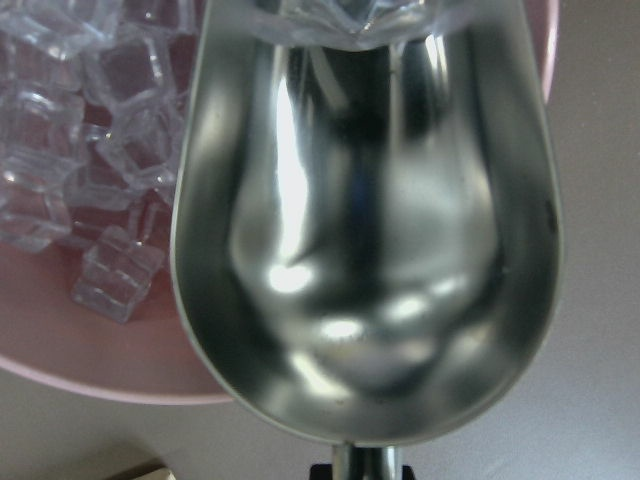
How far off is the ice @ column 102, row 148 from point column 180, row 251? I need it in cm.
7.3 centimeters
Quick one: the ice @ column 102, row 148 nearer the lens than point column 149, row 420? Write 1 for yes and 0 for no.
1
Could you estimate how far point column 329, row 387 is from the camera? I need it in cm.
12.0 centimeters
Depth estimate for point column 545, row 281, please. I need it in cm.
12.7 centimeters
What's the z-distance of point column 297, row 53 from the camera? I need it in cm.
13.5 centimeters
